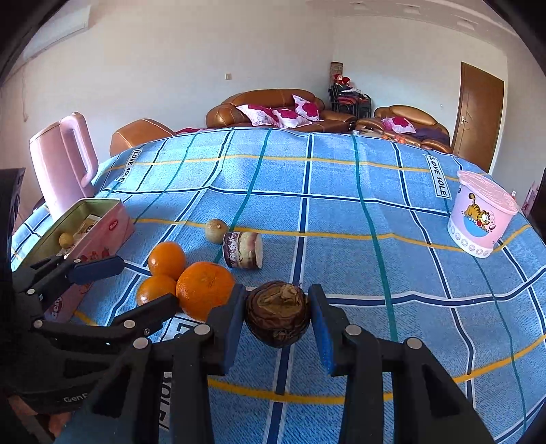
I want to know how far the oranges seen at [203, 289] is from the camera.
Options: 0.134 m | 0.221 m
0.134 m
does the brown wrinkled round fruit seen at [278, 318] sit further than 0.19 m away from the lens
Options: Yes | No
No
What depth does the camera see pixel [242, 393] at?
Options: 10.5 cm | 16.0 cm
10.5 cm
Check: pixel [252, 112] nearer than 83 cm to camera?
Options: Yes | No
No
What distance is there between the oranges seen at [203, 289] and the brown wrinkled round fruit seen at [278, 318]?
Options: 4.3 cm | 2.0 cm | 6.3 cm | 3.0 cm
6.3 cm
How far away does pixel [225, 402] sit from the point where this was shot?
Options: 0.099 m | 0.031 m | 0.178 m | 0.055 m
0.099 m
